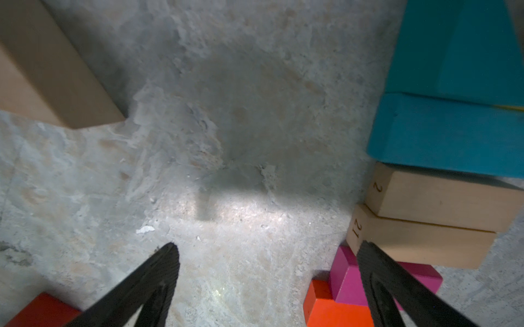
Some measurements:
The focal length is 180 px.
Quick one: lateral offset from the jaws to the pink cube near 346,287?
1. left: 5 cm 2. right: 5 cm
2
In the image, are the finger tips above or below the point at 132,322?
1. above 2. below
1
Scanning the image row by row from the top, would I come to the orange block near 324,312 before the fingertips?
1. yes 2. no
2
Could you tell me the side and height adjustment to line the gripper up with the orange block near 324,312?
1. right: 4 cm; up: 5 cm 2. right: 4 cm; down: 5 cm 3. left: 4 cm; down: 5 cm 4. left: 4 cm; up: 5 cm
2
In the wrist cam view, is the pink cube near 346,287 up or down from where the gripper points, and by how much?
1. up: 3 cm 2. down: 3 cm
2
